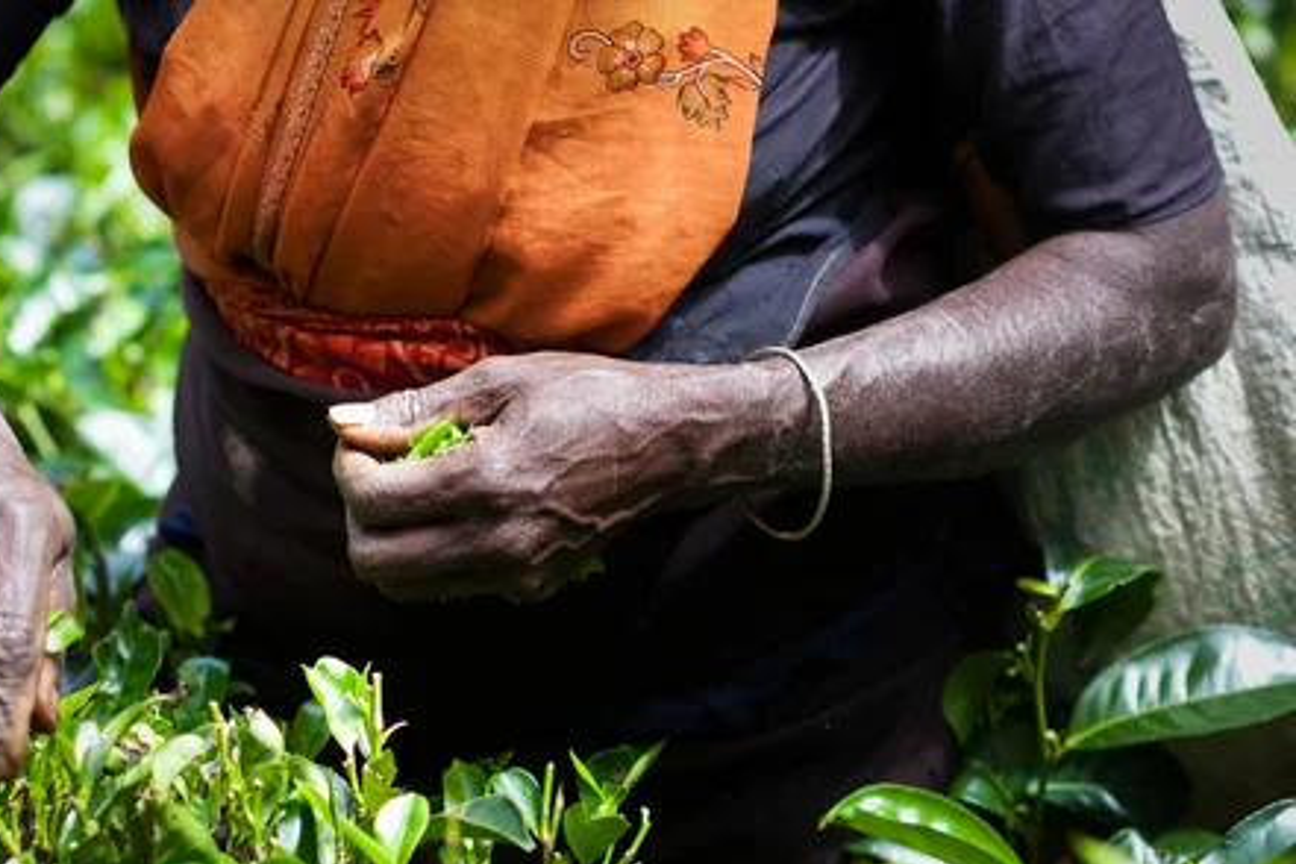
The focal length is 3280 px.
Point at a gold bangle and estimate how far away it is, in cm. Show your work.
Location: (824, 436)
Opposite edges: (803, 360), (803, 539)
Apparent size = 539 - 360 = 179 px
True size ≈ 6.6 cm
Distance = focal length · true size / apparent size = 3280 · 6.6 / 179 = 120.9 cm
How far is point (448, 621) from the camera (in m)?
1.35
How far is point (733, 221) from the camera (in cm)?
125.4
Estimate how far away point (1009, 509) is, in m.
1.41
